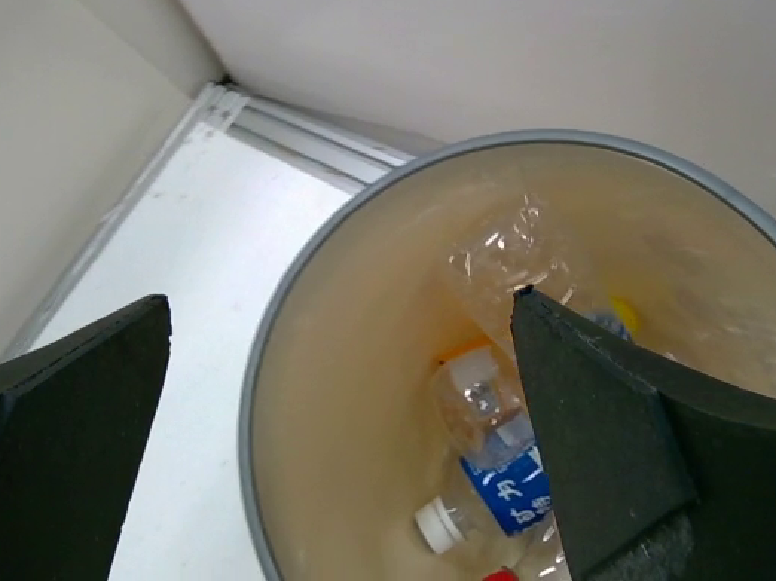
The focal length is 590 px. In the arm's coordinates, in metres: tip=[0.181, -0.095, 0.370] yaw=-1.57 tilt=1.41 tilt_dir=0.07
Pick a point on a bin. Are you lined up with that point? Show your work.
Bin: at (344, 446)
Going straight down, the gripper lands at: (550, 470)
Offset right in the image ≈ -0.081 m
Offset up in the image ≈ -0.003 m
Image right, in the arm's axes = (cos(yaw), sin(yaw)) = (cos(-1.57), sin(-1.57)) = (0.001, -1.000)
Image up, in the arm's axes = (-sin(yaw), cos(yaw)) = (1.000, 0.001)
Move = offset right * image right + offset up * image up = -0.081 * (0.001, -1.000) + (-0.003) * (1.000, 0.001) = (-0.003, 0.081) m
New position = tip + move = (0.181, -0.095) + (-0.003, 0.081) = (0.178, -0.014) m
Distance to move = sqrt((-0.003)^2 + 0.081^2) = 0.081 m
Lined up (within 0.02 m)? 0.081 >= 0.02, so no
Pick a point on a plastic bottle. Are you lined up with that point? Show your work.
Plastic bottle: at (504, 500)
Going straight down, the gripper lands at: (550, 470)
Offset right in the image ≈ -0.015 m
Offset up in the image ≈ -0.027 m
Image right, in the arm's axes = (cos(yaw), sin(yaw)) = (cos(-1.57), sin(-1.57)) = (0.001, -1.000)
Image up, in the arm's axes = (-sin(yaw), cos(yaw)) = (1.000, 0.001)
Move = offset right * image right + offset up * image up = -0.015 * (0.001, -1.000) + (-0.027) * (1.000, 0.001) = (-0.027, 0.015) m
New position = tip + move = (0.181, -0.095) + (-0.027, 0.015) = (0.154, -0.080) m
Distance to move = sqrt((-0.027)^2 + 0.015^2) = 0.031 m
Lined up (within 0.02 m)? 0.031 >= 0.02, so no
